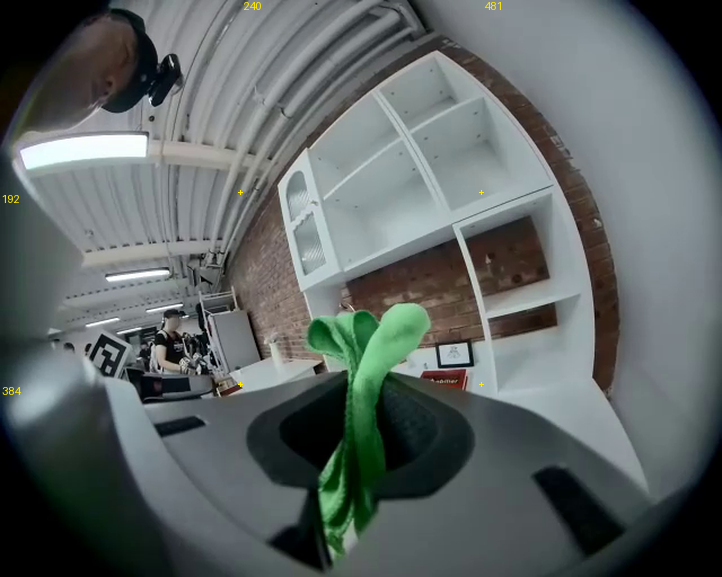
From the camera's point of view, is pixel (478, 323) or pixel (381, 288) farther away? pixel (381, 288)
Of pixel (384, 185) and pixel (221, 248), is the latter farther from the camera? yes
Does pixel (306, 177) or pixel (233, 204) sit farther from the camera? pixel (233, 204)
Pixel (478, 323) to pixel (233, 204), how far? 271.3 cm
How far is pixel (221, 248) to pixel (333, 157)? 263.8 cm
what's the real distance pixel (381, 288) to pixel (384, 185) 52.3 cm
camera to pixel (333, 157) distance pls 77.2 cm
